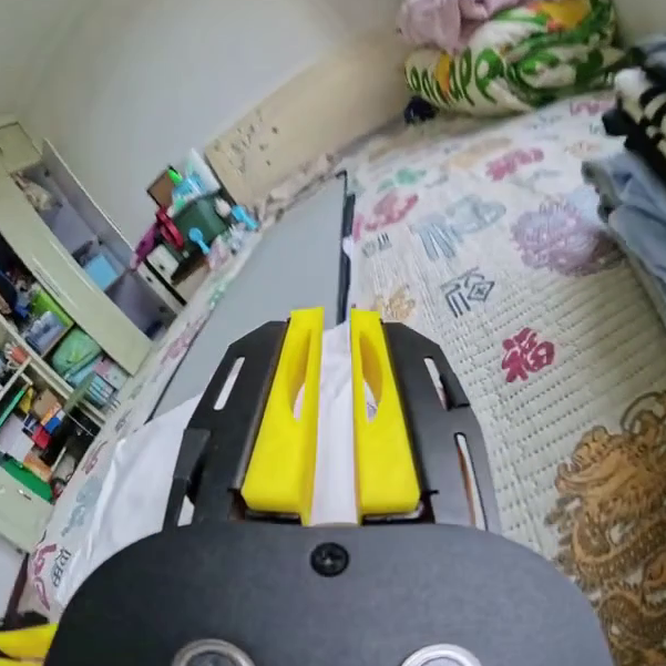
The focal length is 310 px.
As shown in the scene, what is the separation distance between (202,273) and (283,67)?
3282mm

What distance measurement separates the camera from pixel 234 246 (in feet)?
11.82

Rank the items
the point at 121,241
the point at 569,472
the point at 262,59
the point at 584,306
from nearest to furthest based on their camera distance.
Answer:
1. the point at 569,472
2. the point at 584,306
3. the point at 262,59
4. the point at 121,241

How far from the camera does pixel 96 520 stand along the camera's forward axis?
0.84 m

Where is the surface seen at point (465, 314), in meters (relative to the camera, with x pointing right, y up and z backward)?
(0.324, 0.045, -0.728)

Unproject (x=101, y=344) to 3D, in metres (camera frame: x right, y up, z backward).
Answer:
(-4.236, -0.219, -4.859)

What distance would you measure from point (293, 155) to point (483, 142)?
3.48 metres

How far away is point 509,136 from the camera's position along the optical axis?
1.41 meters

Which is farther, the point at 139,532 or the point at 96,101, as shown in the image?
the point at 96,101

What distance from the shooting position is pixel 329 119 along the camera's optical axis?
3.94 meters

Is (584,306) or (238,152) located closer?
(584,306)

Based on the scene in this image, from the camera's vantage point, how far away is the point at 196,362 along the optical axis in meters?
1.46

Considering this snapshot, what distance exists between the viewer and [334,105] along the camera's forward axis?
3822 mm

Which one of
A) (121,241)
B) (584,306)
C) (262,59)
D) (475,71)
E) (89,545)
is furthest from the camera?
(121,241)

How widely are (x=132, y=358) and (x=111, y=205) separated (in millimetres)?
3065

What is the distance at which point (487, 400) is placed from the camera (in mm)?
543

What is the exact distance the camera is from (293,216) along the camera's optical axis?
2.82 meters

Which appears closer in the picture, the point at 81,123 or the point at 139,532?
the point at 139,532

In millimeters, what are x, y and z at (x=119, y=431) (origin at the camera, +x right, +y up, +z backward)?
(-1252, -582, -1550)

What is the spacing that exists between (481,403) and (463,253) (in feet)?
1.75

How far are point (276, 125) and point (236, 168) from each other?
94.5 centimetres

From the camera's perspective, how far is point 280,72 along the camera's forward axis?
3.60m

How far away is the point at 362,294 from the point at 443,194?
27.23 inches
